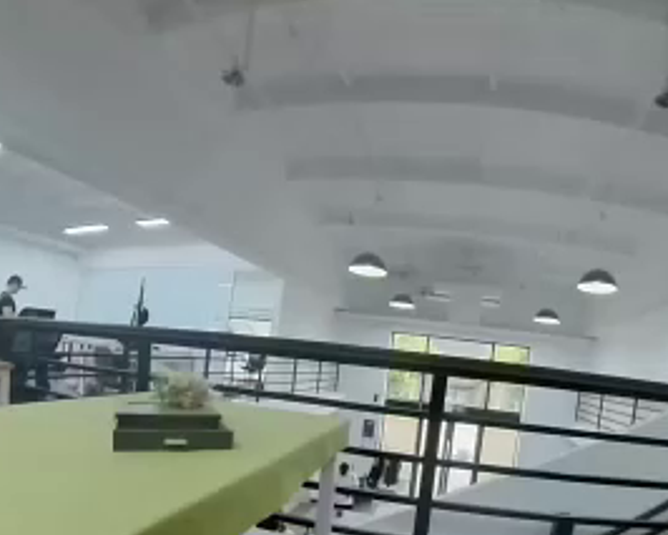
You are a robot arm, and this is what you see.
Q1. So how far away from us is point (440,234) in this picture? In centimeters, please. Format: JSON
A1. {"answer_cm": 590.5}

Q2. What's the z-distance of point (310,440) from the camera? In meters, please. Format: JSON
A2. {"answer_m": 0.852}

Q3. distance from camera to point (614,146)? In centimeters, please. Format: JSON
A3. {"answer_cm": 345.5}

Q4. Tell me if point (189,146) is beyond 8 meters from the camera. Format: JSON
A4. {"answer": false}

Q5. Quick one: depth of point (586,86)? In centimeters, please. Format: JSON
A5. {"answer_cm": 304.8}

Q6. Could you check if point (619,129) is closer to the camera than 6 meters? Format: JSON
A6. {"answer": true}

